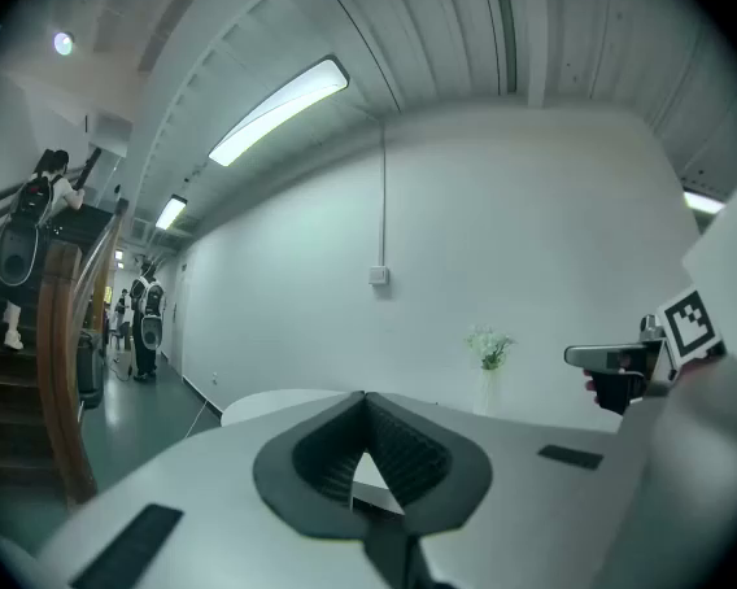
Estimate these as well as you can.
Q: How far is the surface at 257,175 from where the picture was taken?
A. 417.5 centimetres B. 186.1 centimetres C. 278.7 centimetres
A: B
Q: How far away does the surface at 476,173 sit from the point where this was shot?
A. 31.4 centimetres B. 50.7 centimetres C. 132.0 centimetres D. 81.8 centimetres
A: D
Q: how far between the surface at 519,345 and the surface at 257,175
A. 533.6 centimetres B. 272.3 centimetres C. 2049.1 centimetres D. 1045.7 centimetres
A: B
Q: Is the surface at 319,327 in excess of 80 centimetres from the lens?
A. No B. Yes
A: B
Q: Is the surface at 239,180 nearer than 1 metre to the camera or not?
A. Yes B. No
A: B
